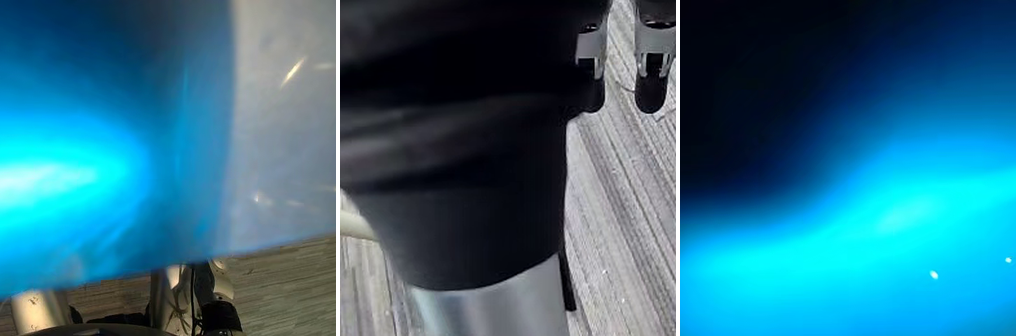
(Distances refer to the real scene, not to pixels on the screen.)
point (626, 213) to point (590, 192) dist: 7 cm
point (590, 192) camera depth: 59 cm
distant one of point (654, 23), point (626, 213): Point (626, 213)
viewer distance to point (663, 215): 50 cm
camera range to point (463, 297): 6 cm
